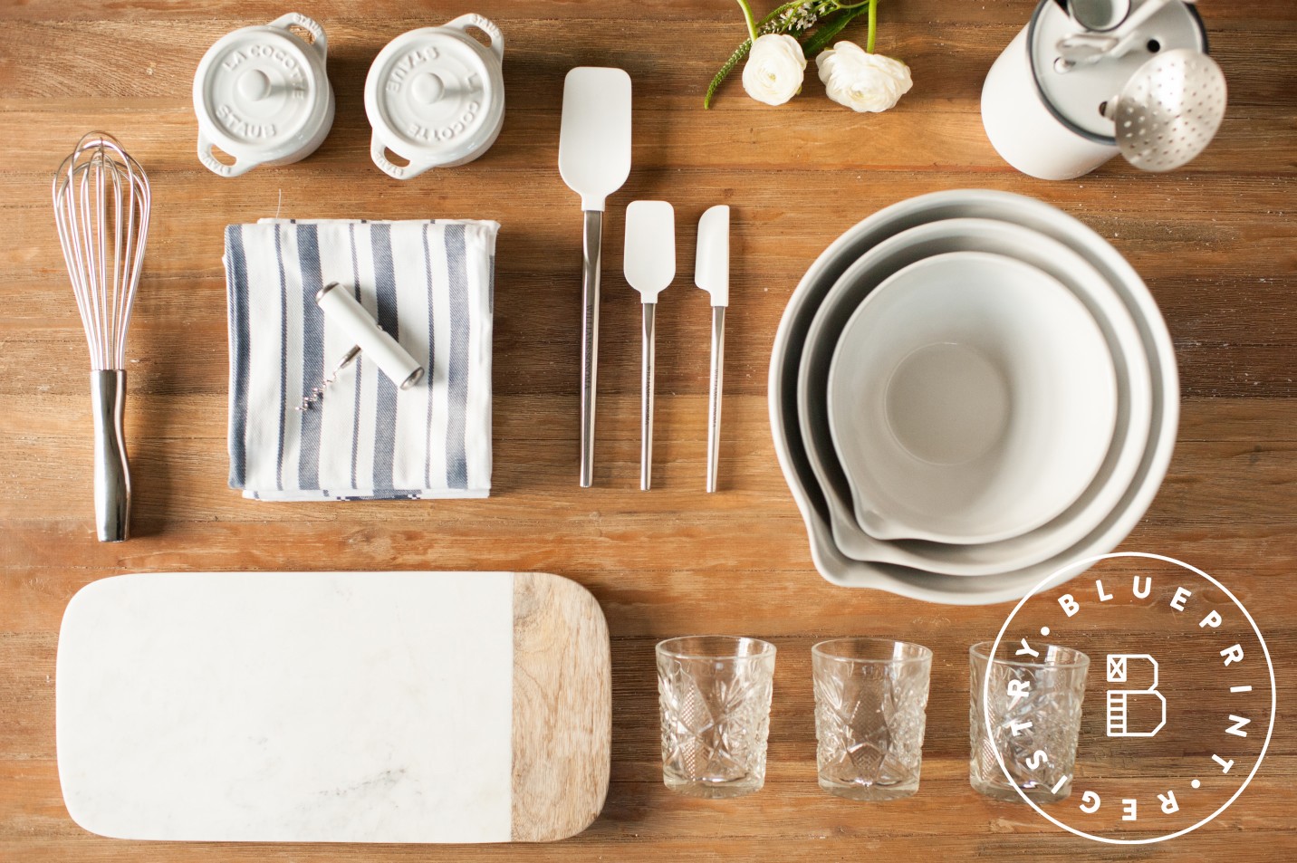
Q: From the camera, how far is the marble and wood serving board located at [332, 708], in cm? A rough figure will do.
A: 76
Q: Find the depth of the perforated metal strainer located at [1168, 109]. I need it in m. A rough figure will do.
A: 0.67
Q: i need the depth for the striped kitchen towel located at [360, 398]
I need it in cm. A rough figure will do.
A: 75
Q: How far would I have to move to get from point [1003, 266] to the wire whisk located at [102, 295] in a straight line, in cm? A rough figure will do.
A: 64
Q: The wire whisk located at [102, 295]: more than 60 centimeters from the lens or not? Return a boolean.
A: true
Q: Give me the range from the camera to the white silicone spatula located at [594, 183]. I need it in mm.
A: 759
